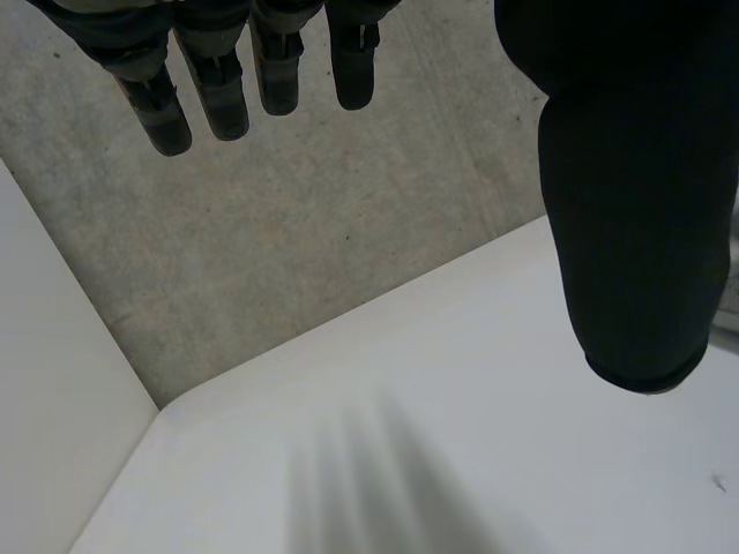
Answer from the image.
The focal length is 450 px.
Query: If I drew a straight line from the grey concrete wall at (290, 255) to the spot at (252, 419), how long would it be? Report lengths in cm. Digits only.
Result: 26.7
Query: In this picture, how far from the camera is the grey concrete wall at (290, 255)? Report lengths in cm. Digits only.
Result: 65.7
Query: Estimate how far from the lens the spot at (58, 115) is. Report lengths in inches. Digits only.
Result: 22.7
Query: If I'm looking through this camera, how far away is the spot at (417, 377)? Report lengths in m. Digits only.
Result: 0.389
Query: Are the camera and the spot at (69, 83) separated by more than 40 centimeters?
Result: yes
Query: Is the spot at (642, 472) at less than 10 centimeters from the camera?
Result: no
